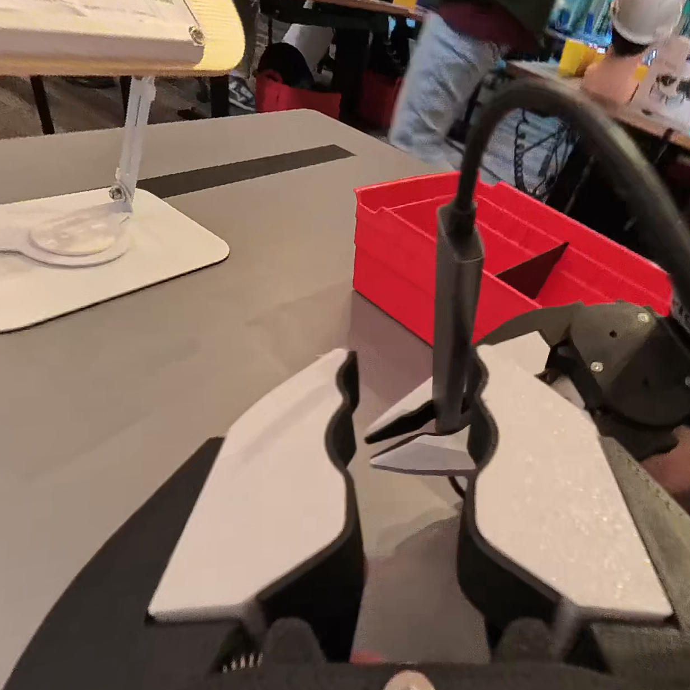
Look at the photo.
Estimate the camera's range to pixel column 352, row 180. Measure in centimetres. 72.3cm
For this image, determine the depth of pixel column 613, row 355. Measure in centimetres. 19.8cm
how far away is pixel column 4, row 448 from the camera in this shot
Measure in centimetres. 29.4cm
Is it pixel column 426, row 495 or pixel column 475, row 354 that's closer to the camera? pixel column 475, row 354
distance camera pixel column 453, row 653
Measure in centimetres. 22.6cm
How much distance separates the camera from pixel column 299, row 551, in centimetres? 6.8cm
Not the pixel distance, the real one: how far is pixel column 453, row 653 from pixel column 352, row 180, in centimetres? 65.0cm
